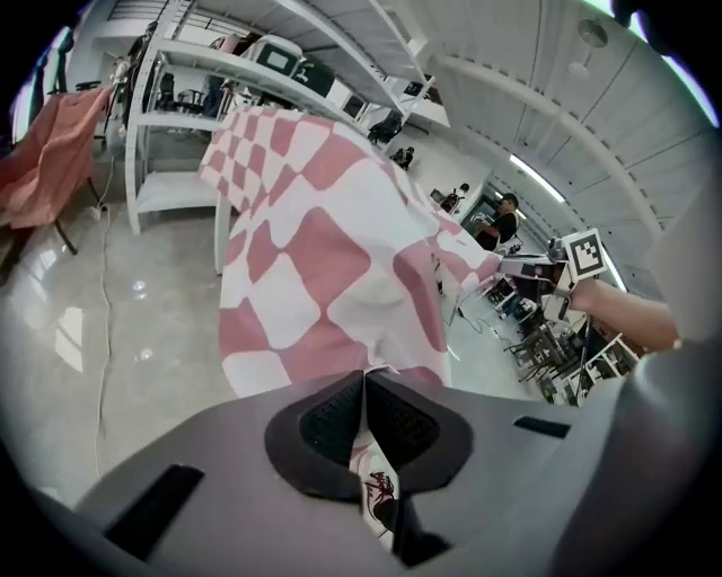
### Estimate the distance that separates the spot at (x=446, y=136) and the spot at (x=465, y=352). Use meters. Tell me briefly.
Roughly 5.37 meters.

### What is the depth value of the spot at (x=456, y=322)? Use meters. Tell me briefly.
1.85 meters or so.

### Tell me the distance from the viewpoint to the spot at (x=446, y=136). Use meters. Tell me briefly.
Somewhere near 3.52 meters.

